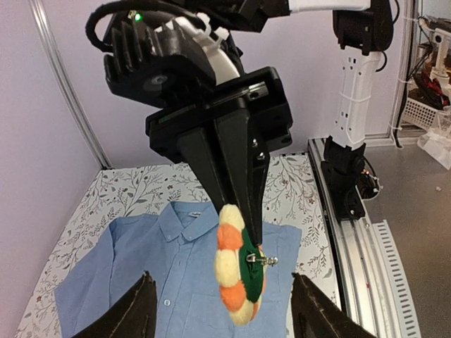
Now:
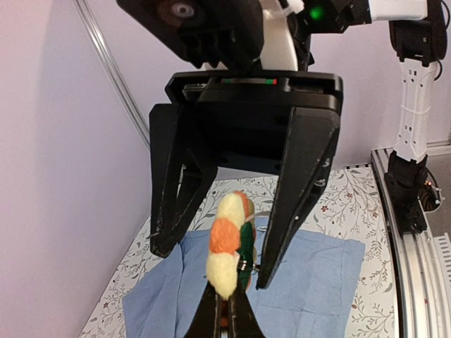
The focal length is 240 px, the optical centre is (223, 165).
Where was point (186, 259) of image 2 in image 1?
[117, 246]
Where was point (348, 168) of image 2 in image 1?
[284, 156]
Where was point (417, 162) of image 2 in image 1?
[352, 149]
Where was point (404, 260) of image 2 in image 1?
[342, 246]
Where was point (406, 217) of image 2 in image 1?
[343, 204]
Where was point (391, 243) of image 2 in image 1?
[329, 230]
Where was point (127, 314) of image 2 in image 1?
[61, 307]
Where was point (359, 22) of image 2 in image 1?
moved
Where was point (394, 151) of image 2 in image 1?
[330, 137]
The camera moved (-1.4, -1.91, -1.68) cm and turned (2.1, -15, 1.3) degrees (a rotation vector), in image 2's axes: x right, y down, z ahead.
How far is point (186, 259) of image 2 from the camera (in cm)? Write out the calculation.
Match in image 1: (117, 246)
Lens distortion: too large to triangulate
Depth ~ 56.3 cm
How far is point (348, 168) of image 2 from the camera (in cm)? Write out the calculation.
Match in image 1: (284, 156)
Lens distortion: too large to triangulate
Depth ~ 63.1 cm
